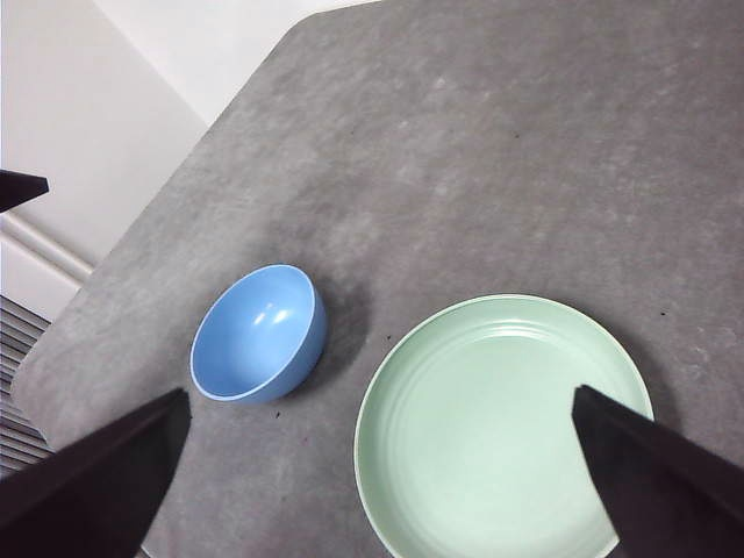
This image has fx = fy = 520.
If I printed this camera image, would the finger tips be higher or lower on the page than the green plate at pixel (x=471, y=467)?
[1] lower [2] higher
[2]
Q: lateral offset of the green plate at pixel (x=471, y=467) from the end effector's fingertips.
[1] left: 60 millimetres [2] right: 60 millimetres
[2]
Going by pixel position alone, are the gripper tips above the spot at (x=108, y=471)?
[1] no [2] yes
[2]
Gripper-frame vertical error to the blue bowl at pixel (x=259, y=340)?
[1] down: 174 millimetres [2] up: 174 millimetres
[1]
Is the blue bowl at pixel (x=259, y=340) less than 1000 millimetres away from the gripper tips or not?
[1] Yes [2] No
[1]
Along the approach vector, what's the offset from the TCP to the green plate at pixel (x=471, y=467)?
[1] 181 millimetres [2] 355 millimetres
[1]
